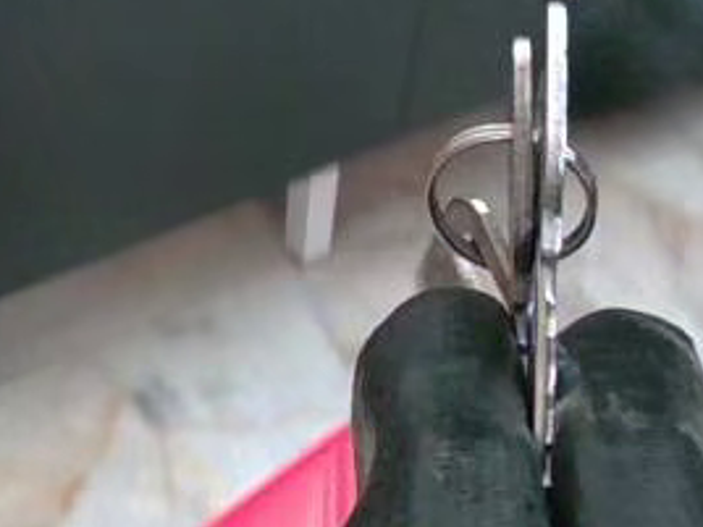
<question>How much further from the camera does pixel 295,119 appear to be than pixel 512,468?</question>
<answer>about 81.6 cm</answer>
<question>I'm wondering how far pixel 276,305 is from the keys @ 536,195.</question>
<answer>about 106.2 cm</answer>
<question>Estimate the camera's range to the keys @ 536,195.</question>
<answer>about 9.6 cm</answer>
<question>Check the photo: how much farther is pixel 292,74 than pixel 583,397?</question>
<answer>about 77.5 cm</answer>
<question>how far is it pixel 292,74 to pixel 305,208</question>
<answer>about 29.2 cm</answer>
